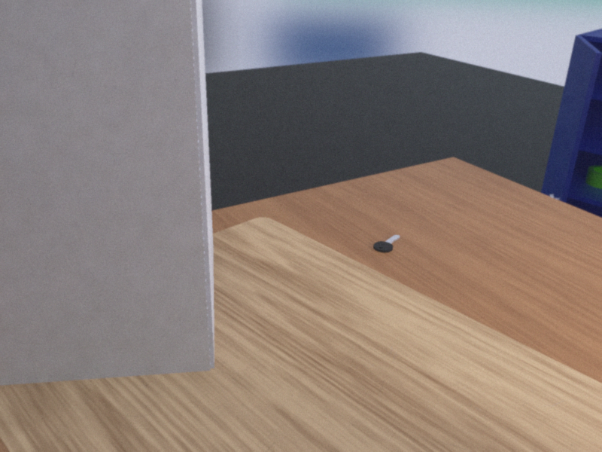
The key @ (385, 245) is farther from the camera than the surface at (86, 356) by twenty-three centimetres.
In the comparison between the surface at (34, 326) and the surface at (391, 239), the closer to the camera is the surface at (34, 326).
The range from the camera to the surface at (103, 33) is thirty-eight centimetres.
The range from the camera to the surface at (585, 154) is two hundred nineteen centimetres.
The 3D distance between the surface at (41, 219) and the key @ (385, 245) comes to forty-one centimetres.
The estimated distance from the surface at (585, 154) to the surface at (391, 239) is one hundred seventy-six centimetres.
